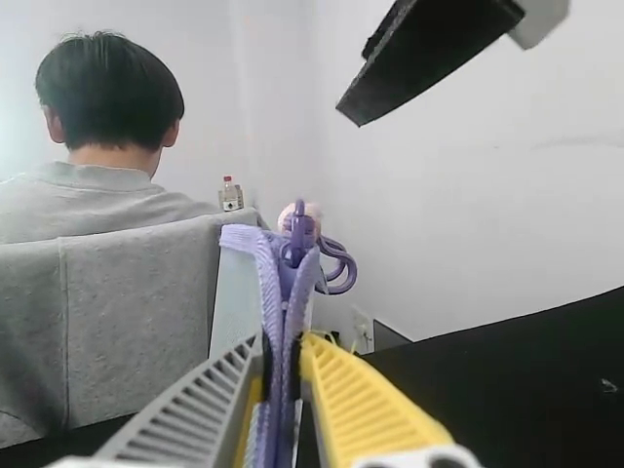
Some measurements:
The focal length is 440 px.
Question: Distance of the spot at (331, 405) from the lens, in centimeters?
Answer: 9.0

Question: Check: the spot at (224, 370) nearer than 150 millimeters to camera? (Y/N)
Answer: Y

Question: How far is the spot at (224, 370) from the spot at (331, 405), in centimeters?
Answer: 2.8

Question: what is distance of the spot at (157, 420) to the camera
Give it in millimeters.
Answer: 85

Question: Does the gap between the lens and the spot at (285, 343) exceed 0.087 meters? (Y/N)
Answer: Y

